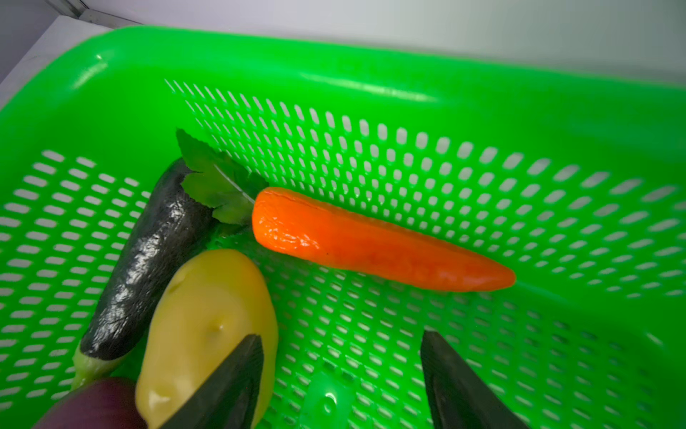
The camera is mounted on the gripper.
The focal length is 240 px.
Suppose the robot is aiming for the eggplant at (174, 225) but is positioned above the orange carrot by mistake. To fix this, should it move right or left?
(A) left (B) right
A
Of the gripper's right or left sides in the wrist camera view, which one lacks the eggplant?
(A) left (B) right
B
